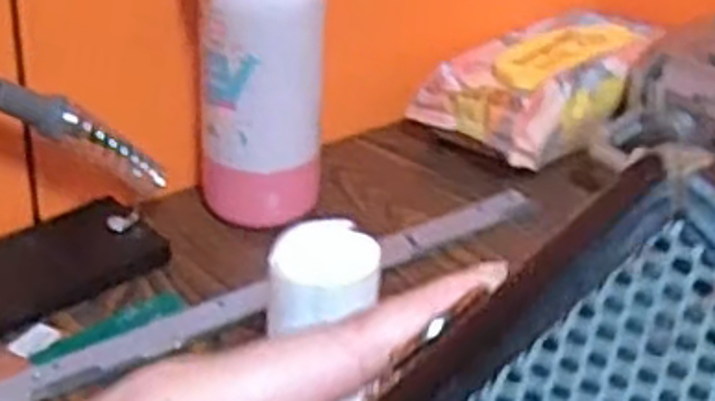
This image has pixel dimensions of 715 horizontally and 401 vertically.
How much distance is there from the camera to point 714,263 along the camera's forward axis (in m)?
0.157

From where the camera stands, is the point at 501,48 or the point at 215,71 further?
the point at 501,48

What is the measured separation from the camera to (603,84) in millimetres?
725

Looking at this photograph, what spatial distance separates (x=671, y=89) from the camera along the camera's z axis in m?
0.687

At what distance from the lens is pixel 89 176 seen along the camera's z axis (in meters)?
0.642

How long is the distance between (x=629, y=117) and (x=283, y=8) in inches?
9.89

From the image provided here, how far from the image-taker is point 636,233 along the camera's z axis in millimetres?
159

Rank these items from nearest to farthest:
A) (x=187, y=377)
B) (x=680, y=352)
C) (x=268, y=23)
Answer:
(x=680, y=352)
(x=187, y=377)
(x=268, y=23)

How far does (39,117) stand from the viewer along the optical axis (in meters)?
0.556

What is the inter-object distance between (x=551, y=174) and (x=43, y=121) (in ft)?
1.106

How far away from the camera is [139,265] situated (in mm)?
621

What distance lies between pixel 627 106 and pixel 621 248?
582 millimetres

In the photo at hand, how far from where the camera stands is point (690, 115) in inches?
26.84

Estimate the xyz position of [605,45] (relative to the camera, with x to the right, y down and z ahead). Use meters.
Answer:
(0.164, -0.103, 0.752)

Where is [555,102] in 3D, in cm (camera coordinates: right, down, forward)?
(12.2, -6.1, 70.1)

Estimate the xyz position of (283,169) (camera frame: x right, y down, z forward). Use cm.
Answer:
(-4.3, -1.8, 64.5)

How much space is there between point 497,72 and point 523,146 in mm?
81

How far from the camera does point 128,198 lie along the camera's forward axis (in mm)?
656

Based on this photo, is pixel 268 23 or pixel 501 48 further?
pixel 501 48

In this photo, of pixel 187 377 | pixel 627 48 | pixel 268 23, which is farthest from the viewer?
pixel 627 48

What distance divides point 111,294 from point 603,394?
47.4cm

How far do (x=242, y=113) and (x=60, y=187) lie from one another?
11.6cm

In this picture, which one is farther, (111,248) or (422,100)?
(422,100)
